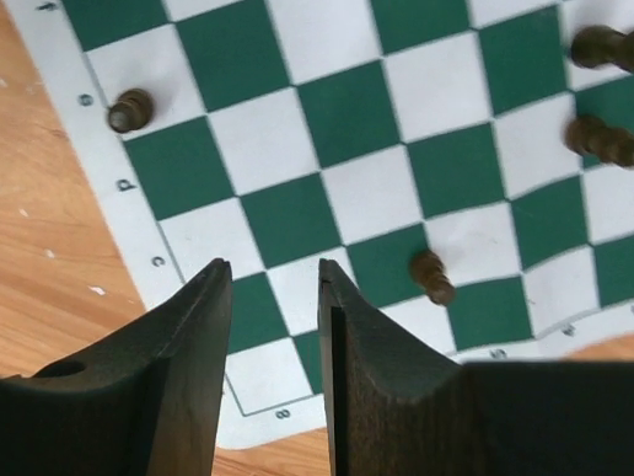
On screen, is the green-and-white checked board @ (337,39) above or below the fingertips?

Above

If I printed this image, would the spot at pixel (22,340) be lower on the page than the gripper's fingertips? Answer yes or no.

Yes

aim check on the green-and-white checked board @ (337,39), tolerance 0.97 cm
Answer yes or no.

No

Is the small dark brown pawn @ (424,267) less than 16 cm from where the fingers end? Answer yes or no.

Yes

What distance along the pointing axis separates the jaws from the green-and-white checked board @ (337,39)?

103 mm

